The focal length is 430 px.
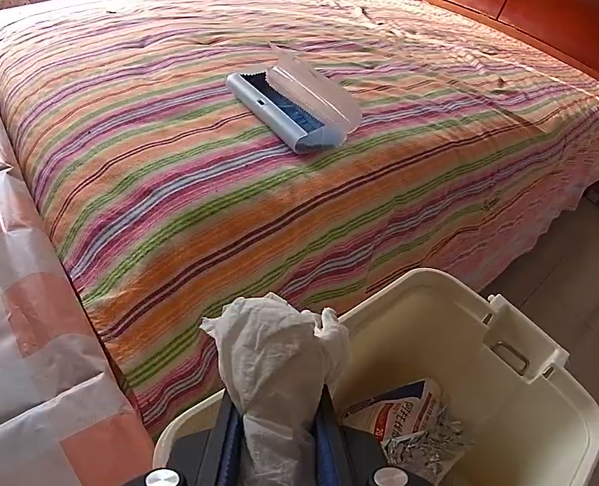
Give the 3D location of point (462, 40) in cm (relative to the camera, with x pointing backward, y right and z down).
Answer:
(-117.1, 51.0, -64.2)

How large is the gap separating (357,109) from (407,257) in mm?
171

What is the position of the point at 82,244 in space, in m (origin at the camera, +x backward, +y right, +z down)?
(-0.286, -0.158, -0.002)

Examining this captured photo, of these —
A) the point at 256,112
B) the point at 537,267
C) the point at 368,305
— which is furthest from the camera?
the point at 537,267

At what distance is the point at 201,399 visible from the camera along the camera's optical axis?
0.28 meters

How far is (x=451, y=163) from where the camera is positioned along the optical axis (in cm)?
45.9

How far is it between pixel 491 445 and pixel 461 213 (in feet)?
1.04

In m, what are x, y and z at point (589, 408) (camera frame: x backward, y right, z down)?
(-0.207, 0.182, 0.096)

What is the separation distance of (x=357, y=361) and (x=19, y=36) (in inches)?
36.57

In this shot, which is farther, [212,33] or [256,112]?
[212,33]

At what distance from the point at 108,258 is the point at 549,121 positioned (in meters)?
0.79

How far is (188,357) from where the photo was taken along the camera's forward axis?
0.845ft

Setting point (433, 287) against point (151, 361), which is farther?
point (433, 287)

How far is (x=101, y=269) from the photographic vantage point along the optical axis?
0.27m

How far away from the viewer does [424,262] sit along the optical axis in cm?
50.0

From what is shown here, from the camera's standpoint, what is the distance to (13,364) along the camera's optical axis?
0.18m

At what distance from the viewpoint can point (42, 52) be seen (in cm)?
58.7

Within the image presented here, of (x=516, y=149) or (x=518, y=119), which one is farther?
(x=518, y=119)

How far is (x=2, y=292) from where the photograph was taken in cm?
21.1

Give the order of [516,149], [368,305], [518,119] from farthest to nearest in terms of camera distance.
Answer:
[518,119]
[516,149]
[368,305]

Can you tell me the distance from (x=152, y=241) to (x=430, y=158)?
0.975 feet

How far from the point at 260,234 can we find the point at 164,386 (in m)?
0.12

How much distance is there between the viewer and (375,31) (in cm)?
92.4
